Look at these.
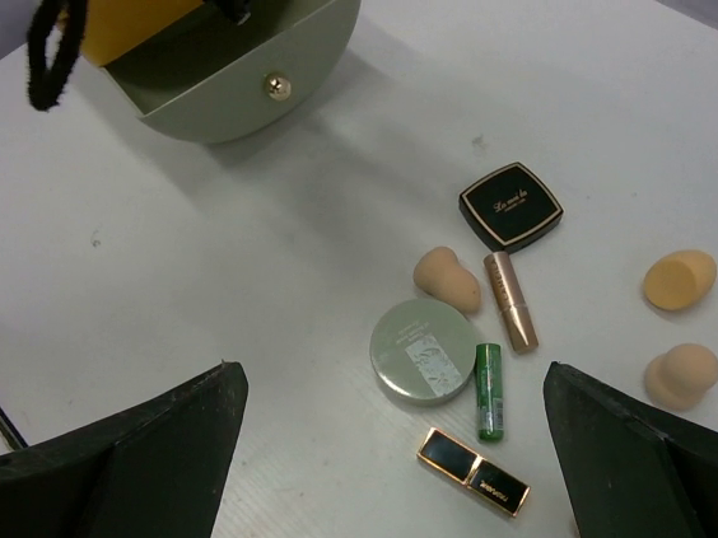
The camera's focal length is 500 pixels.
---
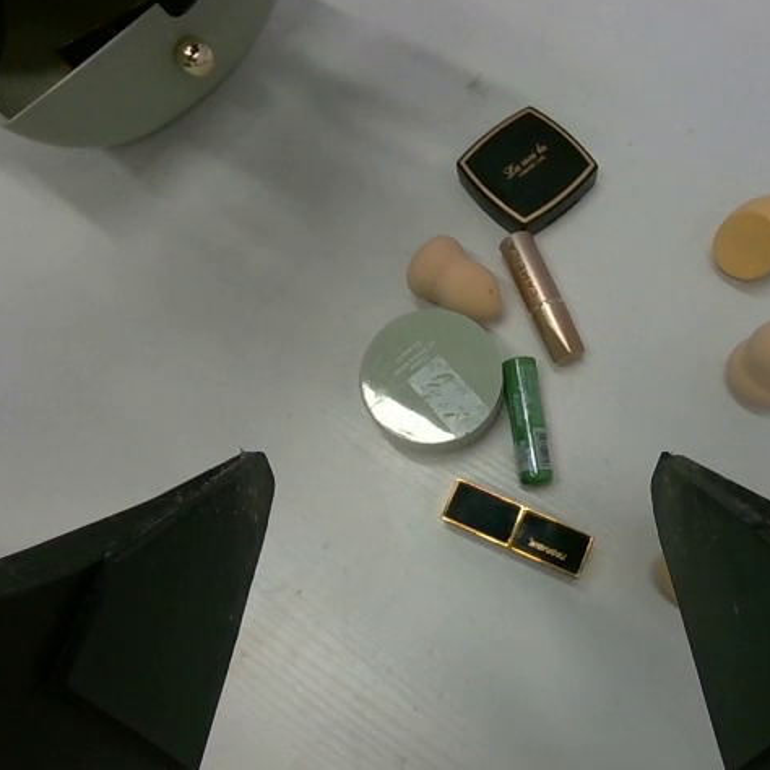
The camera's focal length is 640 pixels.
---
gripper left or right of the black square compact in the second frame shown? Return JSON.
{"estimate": "left"}

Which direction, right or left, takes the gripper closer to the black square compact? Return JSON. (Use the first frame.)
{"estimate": "right"}

